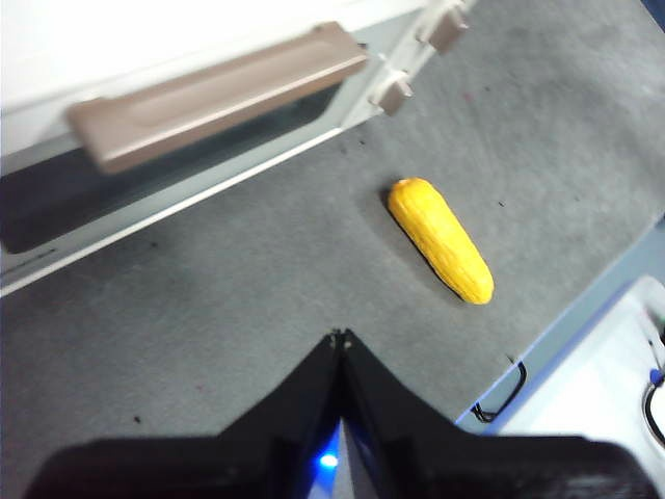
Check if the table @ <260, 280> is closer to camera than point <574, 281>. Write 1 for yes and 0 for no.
1
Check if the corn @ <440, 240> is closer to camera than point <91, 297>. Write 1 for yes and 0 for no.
0
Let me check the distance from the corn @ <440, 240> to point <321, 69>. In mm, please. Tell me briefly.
Straight-line distance, the corn @ <440, 240> to point <321, 69>: 233 mm.
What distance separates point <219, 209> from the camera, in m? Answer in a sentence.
In camera coordinates, point <219, 209> has a depth of 0.384 m.
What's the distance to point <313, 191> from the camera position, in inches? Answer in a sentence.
Along the camera's viewing axis, point <313, 191> is 16.6 in out.
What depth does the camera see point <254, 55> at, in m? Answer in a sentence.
The estimated depth of point <254, 55> from the camera is 0.210 m.
